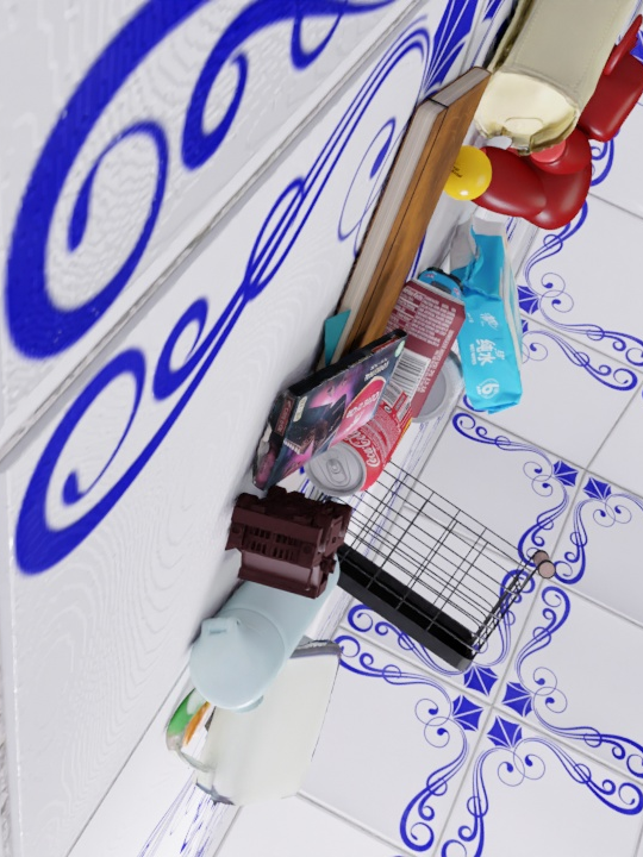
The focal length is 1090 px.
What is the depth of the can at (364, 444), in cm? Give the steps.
Edge pixels: (313, 487), (410, 404)
Physical size across the line of sight: about 10.1 cm
Size in the image = sqrt((410 - 313)^2 + (487 - 404)^2) = 128 px
Depth = focal length * physical size / size in the image = 1090 * 10.1 / 128 = 86.0 cm
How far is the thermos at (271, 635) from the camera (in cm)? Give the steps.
Edge pixels: (336, 563), (234, 710)
Physical size across the line of sight: about 14.3 cm
Size in the image = sqrt((336 - 234)^2 + (710 - 563)^2) = 179 px
Depth = focal length * physical size / size in the image = 1090 * 14.3 / 179 = 87.1 cm
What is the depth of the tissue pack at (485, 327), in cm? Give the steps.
Edge pixels: (477, 219), (497, 412)
Physical size across the line of sight: about 20.6 cm
Size in the image = sqrt((497 - 477)^2 + (412 - 219)^2) = 194 px
Depth = focal length * physical size / size in the image = 1090 * 20.6 / 194 = 115.7 cm
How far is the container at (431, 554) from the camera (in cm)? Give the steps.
Edge pixels: (343, 500), (507, 613)
Physical size across the line of sight: about 19.9 cm
Size in the image = sqrt((507 - 343)^2 + (613 - 500)^2) = 199 px
Depth = focal length * physical size / size in the image = 1090 * 19.9 / 199 = 109.0 cm
